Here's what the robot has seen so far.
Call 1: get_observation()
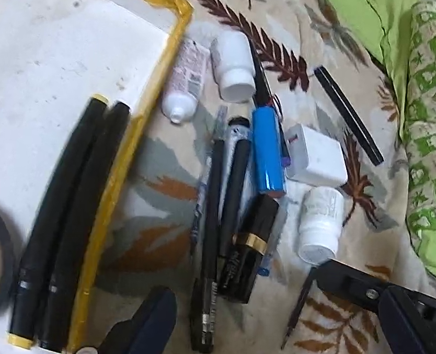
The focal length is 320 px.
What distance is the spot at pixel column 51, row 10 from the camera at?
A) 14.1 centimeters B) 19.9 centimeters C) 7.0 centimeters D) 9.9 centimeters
B
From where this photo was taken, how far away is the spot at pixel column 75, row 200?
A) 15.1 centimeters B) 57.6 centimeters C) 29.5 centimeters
A
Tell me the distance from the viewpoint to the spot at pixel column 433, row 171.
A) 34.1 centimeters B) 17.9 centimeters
A
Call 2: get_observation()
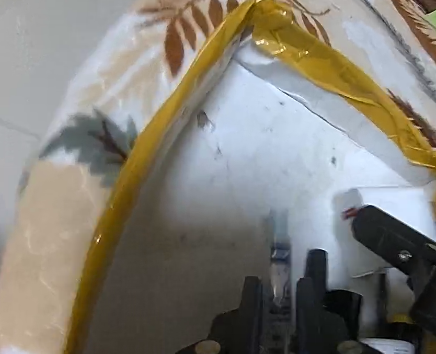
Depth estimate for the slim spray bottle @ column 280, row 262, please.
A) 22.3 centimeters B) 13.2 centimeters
B
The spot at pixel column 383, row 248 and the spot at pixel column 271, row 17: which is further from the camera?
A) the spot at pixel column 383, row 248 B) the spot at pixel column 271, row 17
B
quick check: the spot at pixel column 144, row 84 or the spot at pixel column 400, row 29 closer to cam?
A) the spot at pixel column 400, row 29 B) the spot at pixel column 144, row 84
B
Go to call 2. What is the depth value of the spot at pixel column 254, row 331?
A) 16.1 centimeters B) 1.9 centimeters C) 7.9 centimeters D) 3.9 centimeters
C
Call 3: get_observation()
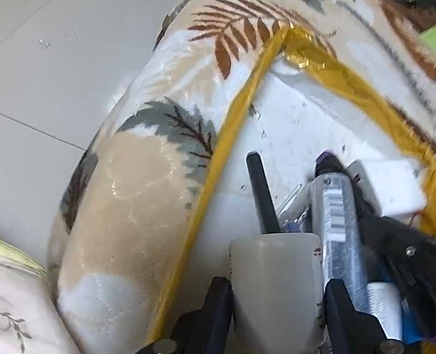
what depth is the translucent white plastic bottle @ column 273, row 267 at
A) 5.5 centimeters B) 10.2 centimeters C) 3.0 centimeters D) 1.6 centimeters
B
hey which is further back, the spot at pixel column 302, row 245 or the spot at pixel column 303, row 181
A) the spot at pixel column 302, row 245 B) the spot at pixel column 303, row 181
B
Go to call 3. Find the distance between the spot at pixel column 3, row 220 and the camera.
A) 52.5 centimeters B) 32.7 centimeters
A
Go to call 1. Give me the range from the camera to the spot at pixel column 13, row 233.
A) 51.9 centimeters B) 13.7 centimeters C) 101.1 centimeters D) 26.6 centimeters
B
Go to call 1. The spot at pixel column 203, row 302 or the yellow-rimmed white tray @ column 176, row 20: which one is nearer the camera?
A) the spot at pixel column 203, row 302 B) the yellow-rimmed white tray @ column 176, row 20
A
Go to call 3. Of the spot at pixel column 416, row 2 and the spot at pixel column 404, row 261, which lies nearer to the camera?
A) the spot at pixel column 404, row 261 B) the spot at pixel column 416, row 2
A
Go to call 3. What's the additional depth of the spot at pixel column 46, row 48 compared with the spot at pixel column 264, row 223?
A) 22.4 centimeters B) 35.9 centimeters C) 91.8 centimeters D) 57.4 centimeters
D
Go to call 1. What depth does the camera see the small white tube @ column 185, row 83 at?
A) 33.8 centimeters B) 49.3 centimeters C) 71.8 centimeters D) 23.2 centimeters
D
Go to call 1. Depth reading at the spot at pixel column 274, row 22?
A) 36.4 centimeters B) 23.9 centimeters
A
